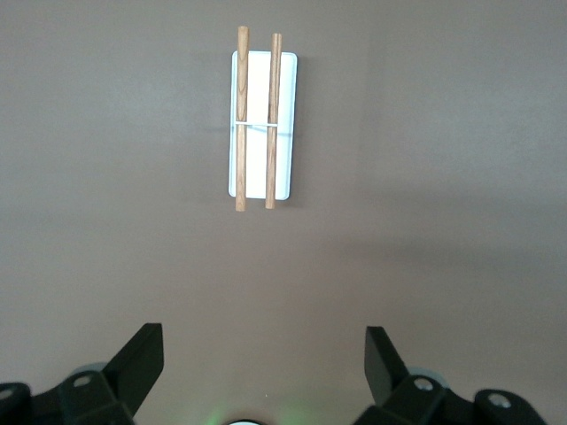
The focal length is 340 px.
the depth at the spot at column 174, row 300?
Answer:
approximately 25.6 inches
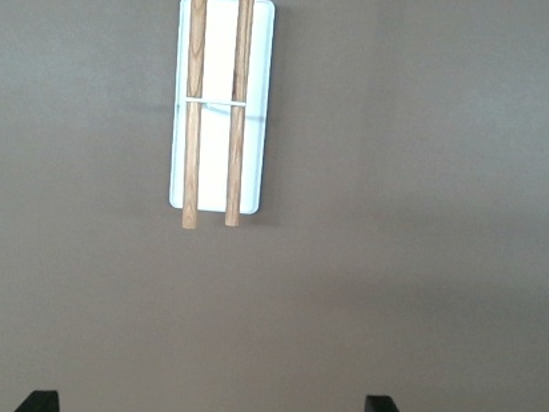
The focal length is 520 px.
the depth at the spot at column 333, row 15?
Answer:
approximately 23.2 inches
